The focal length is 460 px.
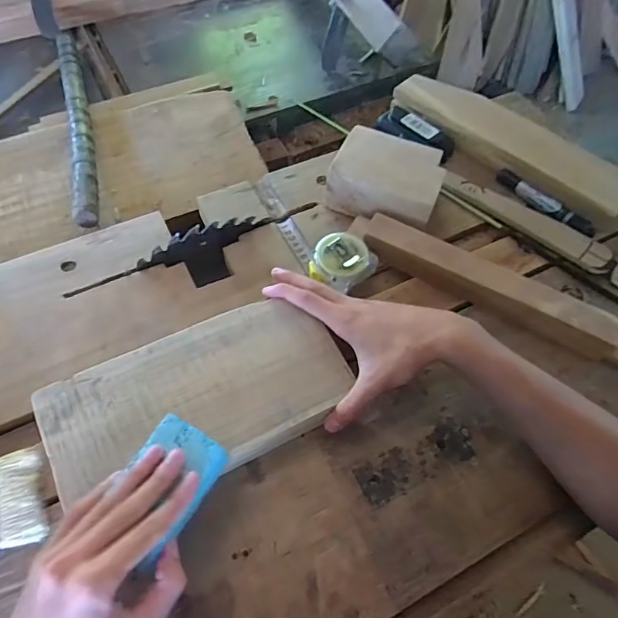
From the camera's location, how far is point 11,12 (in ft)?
2.733

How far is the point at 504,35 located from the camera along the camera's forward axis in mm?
1904

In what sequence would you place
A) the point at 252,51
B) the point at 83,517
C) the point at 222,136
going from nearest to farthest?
the point at 83,517, the point at 222,136, the point at 252,51

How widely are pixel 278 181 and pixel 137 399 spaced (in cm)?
32.9

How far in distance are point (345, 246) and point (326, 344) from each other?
12.4cm

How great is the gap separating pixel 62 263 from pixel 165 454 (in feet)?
0.943

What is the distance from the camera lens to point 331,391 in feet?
1.344

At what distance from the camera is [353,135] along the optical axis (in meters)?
0.553

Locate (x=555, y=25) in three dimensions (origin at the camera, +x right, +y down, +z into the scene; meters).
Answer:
(0.983, -1.127, 1.871)

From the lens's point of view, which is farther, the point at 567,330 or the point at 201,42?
the point at 201,42

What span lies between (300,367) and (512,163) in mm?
407

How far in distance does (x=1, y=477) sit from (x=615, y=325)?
1.929 feet

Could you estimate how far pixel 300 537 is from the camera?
15.28 inches

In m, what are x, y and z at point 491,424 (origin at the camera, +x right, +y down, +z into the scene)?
(0.176, 0.112, 0.445)

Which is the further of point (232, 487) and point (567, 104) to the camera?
point (567, 104)

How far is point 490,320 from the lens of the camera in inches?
20.25

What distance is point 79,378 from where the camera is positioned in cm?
40.5

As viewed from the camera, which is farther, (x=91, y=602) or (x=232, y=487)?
(x=232, y=487)

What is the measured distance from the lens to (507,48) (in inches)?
76.00

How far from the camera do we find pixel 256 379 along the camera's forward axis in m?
0.413

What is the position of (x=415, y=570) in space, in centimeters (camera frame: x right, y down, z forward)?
(8.9, 21.8, 38.3)

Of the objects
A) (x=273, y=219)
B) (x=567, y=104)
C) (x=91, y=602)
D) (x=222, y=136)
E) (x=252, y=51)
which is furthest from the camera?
(x=567, y=104)

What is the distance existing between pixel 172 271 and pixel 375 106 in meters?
0.538
